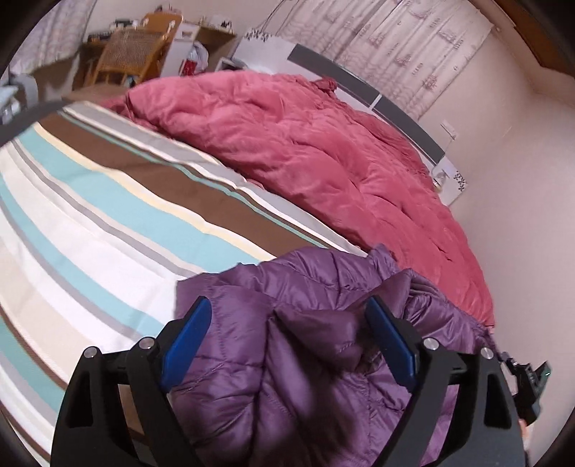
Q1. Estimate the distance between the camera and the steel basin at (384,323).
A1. I don't see the steel basin anywhere in the frame.

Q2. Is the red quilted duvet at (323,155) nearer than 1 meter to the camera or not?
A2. Yep.

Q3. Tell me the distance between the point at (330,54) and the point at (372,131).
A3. 0.89 meters.

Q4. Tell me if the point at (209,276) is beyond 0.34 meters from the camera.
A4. Nope.

